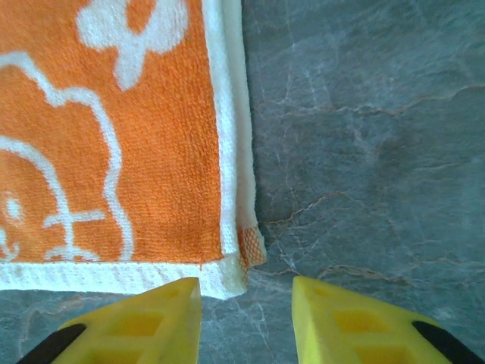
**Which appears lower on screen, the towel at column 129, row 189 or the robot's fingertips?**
the robot's fingertips

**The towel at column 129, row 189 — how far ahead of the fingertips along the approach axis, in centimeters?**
3.7

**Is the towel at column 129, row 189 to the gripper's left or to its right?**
left

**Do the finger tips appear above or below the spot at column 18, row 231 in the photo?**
below

